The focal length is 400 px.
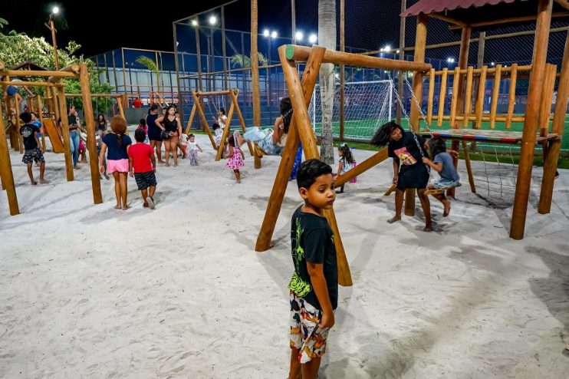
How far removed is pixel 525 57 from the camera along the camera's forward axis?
19062 millimetres

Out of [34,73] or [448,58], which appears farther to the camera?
[448,58]

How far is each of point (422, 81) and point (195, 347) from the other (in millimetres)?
4961

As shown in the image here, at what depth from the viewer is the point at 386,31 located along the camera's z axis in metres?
16.5

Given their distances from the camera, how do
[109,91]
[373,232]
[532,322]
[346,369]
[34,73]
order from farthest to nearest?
[109,91]
[34,73]
[373,232]
[532,322]
[346,369]

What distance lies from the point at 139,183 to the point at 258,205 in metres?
2.01

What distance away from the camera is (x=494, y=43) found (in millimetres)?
17859

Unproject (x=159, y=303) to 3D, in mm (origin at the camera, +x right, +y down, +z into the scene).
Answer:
(-1109, 1007, 3494)

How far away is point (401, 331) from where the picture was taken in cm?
298

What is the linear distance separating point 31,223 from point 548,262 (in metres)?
6.81

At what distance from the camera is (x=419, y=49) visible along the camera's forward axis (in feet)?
18.7

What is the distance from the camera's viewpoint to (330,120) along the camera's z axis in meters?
9.16

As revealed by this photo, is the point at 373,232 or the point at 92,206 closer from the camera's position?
the point at 373,232

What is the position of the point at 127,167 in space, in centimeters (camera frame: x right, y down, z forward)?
(-262, -37, 661)

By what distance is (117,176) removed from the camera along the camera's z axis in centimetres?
654

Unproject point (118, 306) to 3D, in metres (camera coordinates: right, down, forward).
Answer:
(-1.45, 1.02, 3.46)

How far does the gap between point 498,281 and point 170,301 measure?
307 cm

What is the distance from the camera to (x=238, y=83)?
26250 millimetres

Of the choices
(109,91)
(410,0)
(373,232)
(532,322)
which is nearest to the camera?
(532,322)

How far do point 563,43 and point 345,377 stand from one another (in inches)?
777

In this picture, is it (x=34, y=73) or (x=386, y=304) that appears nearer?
(x=386, y=304)

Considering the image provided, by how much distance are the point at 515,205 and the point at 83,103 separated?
6.86 m

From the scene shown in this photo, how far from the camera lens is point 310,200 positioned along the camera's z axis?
2.07m
